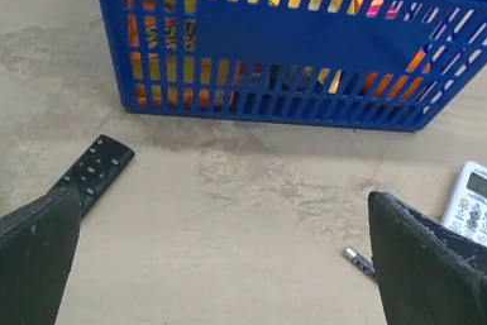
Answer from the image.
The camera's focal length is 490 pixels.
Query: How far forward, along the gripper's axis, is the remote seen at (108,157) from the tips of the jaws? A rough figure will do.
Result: 19 cm
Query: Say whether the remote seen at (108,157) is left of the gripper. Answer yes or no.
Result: yes
